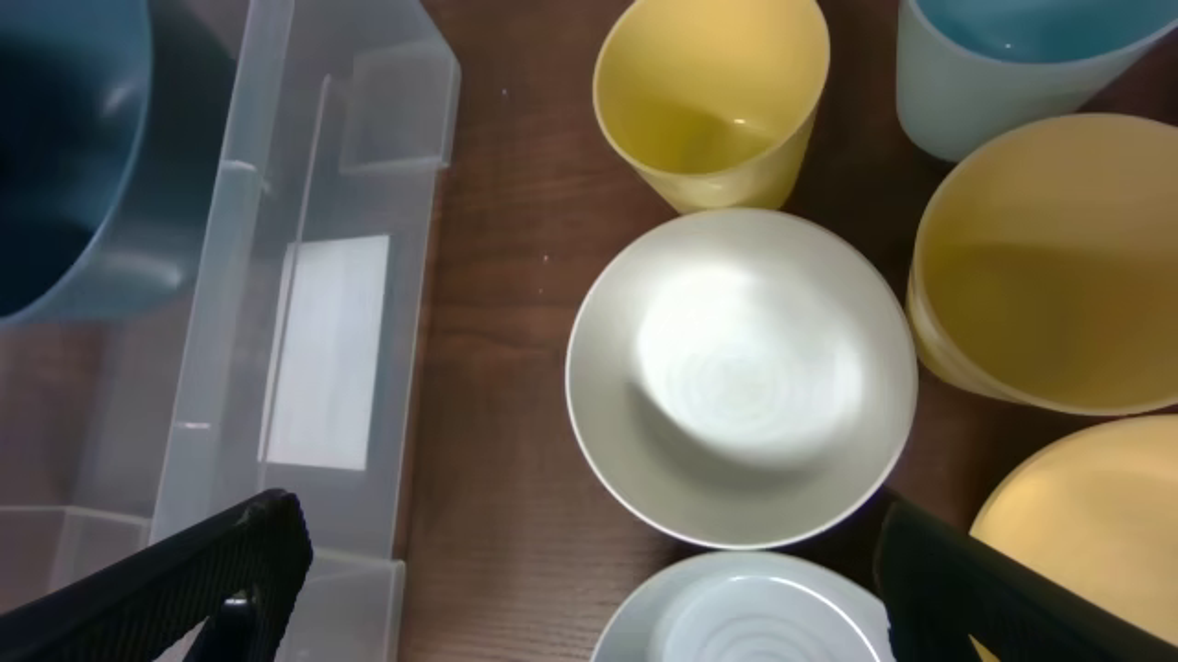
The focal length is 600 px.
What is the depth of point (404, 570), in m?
0.287
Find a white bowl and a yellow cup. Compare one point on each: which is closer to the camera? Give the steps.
White bowl: at (742, 365), depth ≈ 24.9 cm
Yellow cup: at (1044, 263), depth ≈ 20.7 cm
Depths: 20.7 < 24.9
Closer to the camera: yellow cup
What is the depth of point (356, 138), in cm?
33.7
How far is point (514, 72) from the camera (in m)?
0.319
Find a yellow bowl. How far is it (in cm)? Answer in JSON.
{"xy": [1077, 515], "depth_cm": 20.1}
